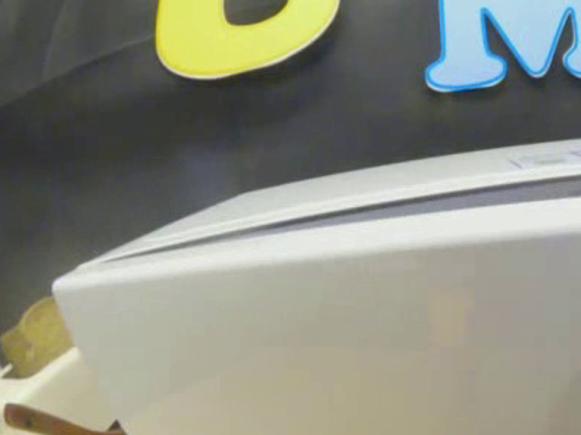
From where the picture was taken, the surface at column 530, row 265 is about 136 mm away.
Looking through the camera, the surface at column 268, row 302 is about 190 mm away.
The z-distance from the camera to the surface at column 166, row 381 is 246 mm.
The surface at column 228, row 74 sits 689 mm from the camera.
